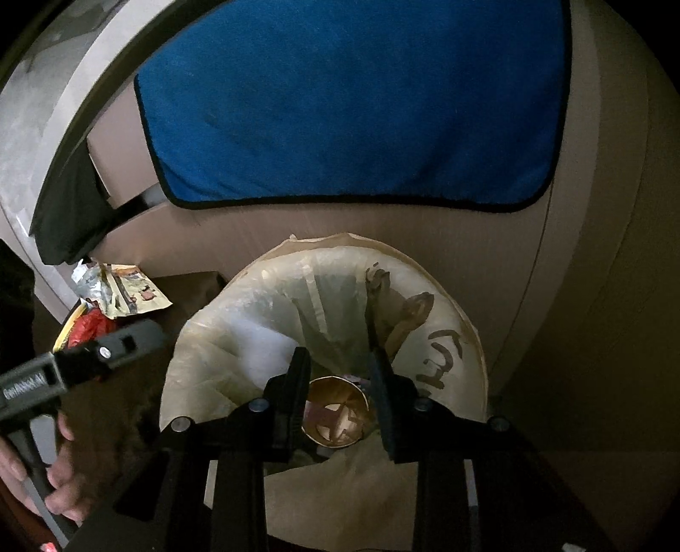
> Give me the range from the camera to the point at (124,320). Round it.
26 cm
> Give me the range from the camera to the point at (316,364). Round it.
28 cm
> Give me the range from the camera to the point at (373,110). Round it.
15 cm
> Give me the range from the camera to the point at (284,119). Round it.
16 cm
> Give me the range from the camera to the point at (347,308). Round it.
25 cm
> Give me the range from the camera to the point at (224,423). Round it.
7 cm
